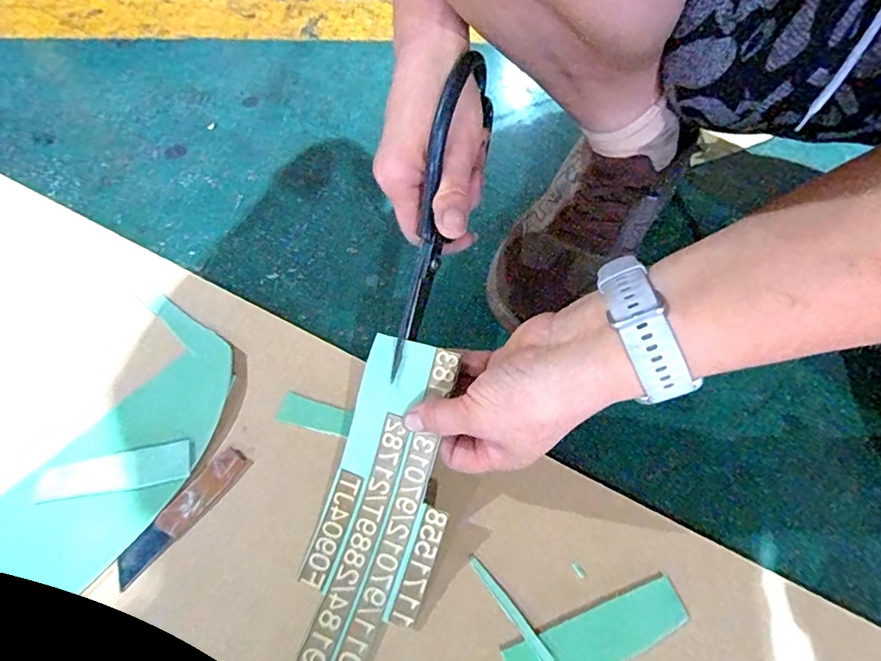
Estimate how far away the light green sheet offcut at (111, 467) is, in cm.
32.3
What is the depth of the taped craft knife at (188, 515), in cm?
31.6
